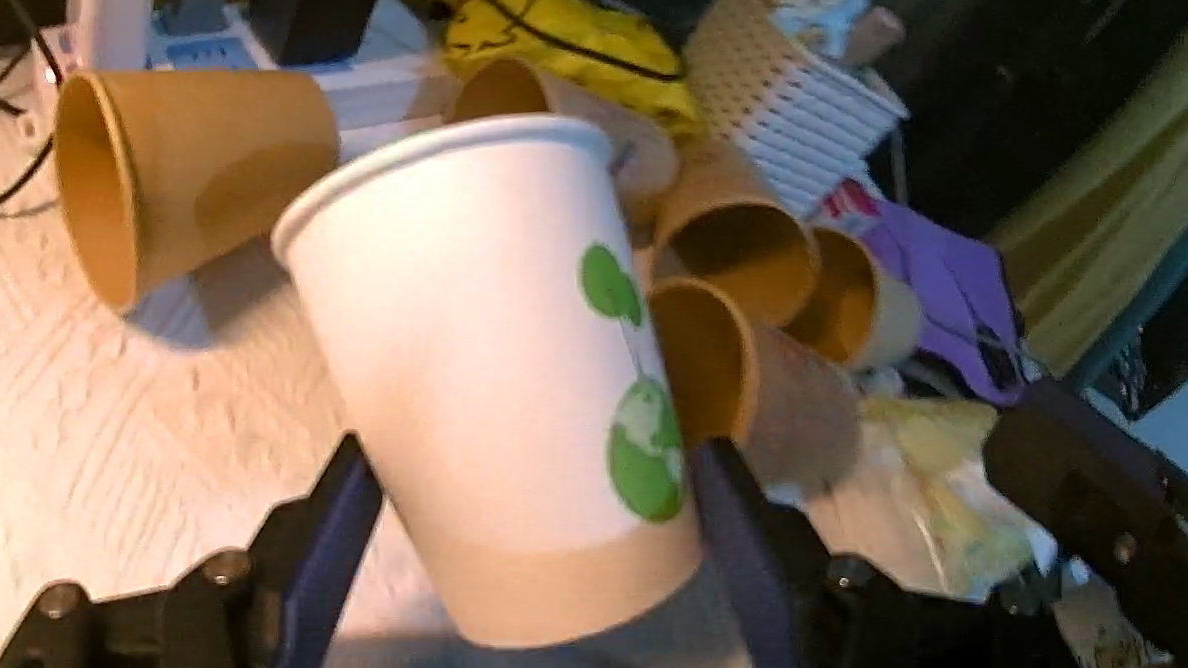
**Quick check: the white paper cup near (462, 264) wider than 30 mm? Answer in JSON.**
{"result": true}

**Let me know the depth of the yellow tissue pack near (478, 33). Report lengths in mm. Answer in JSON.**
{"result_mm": 250}

